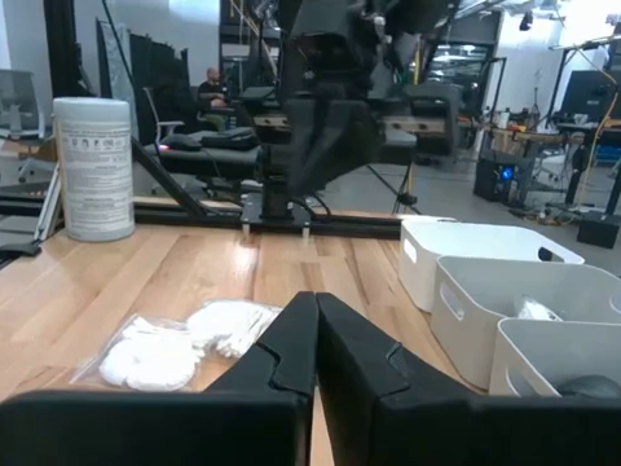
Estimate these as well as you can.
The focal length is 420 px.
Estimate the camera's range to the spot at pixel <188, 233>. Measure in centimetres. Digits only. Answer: 68.1
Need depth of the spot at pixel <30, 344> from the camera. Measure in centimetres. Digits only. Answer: 36.6
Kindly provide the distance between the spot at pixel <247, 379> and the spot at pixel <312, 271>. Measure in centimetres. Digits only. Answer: 52.9
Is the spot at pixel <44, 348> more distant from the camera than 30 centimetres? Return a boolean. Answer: True
